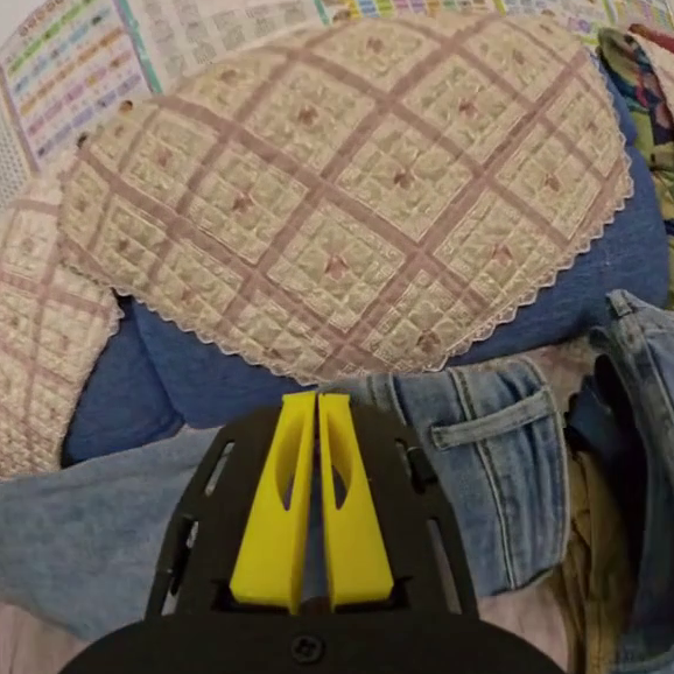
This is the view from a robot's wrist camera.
Query: Between the spot at column 546, row 253 and the spot at column 209, row 335, how far is it?
[A] 46.9 centimetres
[B] 102.7 centimetres
Result: [A]
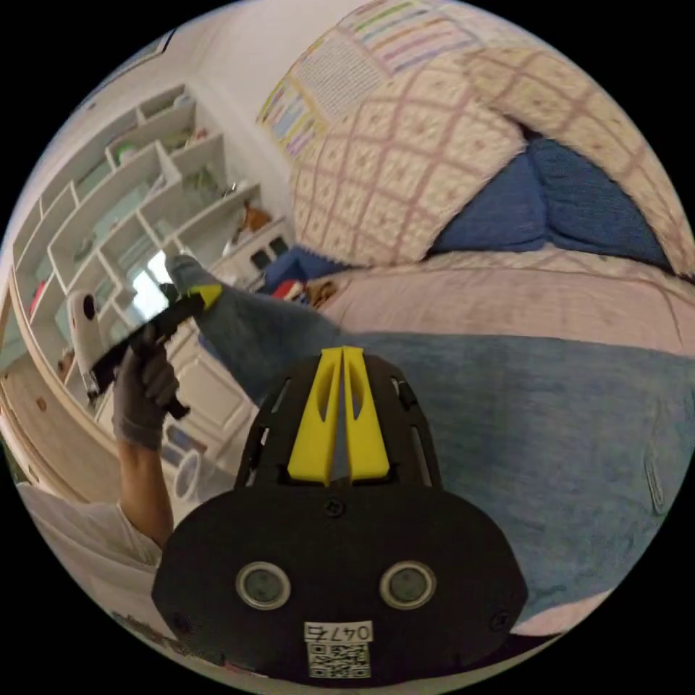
Query: Between the spot at column 378, row 524 and the spot at column 309, row 432, how far is it?
[A] 4.0 centimetres
[B] 2.2 centimetres
Result: [A]
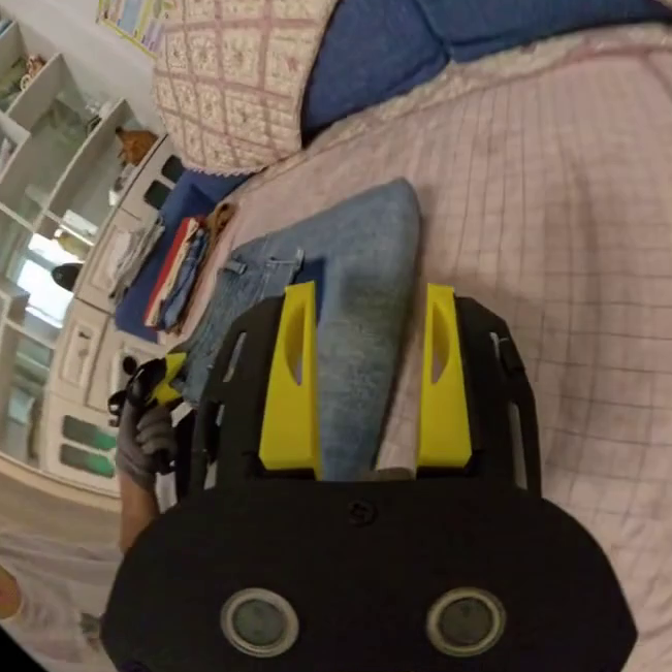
Query: Between the spot at column 521, row 514 and the spot at column 230, row 189, how far is it?
[A] 68.6 centimetres
[B] 182.3 centimetres
[C] 111.9 centimetres
[D] 42.1 centimetres
Result: [C]
